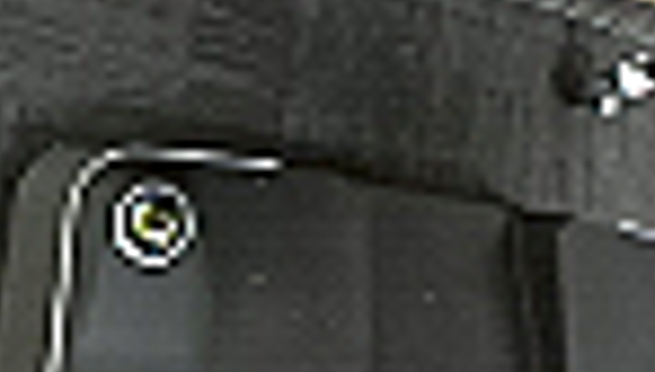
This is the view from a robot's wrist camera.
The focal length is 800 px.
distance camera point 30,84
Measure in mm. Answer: 768 millimetres.
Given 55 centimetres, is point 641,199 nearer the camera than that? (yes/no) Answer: No.
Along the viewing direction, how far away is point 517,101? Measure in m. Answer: 1.061 metres.
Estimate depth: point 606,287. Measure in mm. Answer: 715 millimetres.
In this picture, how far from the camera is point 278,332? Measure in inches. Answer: 21.9 inches.
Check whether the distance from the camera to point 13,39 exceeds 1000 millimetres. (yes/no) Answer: No.
